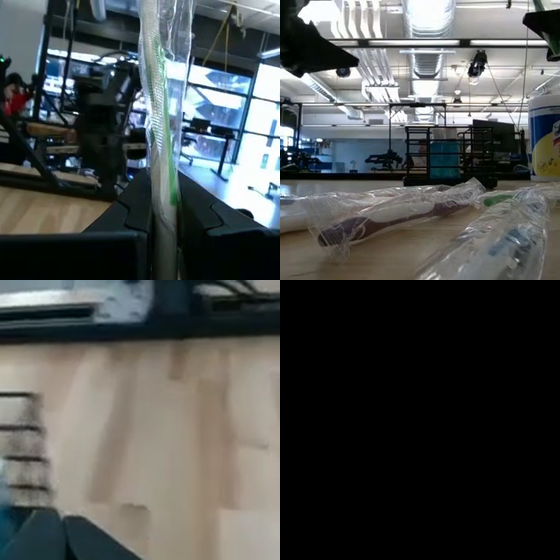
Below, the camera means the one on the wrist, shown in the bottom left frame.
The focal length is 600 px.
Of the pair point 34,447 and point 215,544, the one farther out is point 34,447.
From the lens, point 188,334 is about 64 cm away.
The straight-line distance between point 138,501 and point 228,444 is 10 cm.
